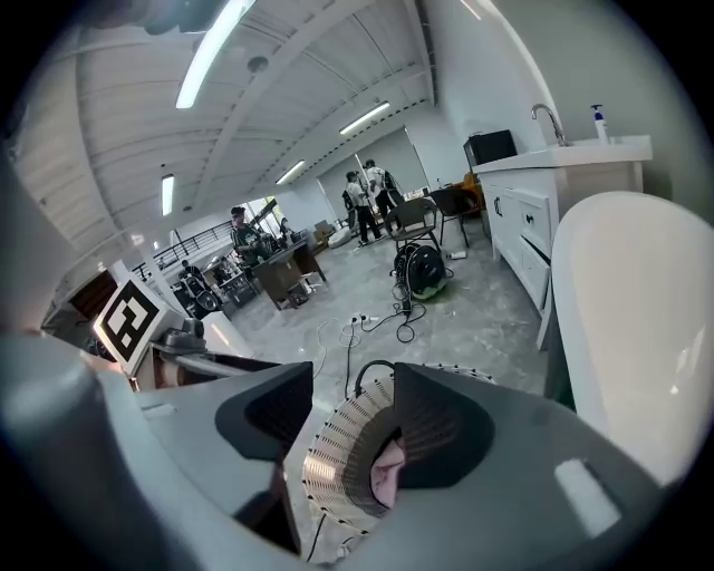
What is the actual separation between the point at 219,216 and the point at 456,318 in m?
6.75

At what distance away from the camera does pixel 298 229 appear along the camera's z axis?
566.8 cm

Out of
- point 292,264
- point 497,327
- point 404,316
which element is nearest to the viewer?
point 497,327

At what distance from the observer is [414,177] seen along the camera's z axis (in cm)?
439.7

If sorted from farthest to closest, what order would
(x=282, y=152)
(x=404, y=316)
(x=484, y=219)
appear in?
1. (x=282, y=152)
2. (x=484, y=219)
3. (x=404, y=316)

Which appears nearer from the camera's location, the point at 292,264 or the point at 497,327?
the point at 497,327

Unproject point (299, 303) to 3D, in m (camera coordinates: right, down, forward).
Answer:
(-0.791, 0.316, 2.372)

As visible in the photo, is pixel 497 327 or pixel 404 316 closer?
pixel 497 327

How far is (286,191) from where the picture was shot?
4.93 meters

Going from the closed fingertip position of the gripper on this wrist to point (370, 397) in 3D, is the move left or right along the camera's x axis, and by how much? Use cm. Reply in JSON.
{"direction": "right", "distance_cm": 5.2}

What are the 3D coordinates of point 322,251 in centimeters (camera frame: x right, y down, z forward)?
(-105.5, -104.2, 560.9)

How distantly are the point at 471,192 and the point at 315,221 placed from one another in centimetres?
491.0

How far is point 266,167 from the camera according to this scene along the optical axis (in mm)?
3599

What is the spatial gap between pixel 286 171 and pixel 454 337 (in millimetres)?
5498

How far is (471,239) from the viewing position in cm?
173.8

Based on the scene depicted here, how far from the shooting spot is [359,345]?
3.720ft

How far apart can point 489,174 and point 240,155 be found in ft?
13.24

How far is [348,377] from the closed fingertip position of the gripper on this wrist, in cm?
97.2

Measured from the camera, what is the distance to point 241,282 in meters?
4.30

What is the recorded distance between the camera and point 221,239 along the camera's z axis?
474.8cm

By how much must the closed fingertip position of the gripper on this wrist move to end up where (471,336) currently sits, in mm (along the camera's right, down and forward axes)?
(641, 240, 676)

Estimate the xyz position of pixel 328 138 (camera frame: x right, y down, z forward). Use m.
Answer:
(-0.665, -3.744, 3.596)

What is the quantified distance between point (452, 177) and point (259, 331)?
219.19 inches

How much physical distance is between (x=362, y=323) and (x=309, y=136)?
4286 millimetres

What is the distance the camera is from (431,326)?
0.99 meters

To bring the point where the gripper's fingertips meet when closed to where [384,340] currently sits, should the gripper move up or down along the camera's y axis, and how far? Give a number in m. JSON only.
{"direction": "down", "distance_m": 0.335}

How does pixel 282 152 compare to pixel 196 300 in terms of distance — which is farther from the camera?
pixel 282 152
